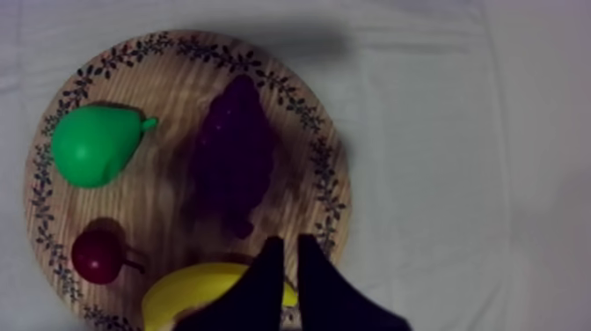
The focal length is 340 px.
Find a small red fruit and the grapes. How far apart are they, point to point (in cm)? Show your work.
Small red fruit: at (95, 256), depth ≈ 22.5 cm
Grapes: at (232, 150), depth ≈ 24.8 cm
Difference across the image ≈ 13.9 cm
Depth difference = 24.8 - 22.5 = 2.3 cm
Straight-line distance = sqrt(difference across the image^2 + depth difference^2) = sqrt(13.9^2 + 2.3^2) = 14.1 cm
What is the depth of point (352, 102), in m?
0.319
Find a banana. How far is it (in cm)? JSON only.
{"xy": [190, 290], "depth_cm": 25.6}
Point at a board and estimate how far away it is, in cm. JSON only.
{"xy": [176, 96], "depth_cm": 27.7}
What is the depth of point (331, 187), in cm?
30.8
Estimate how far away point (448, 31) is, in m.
0.346
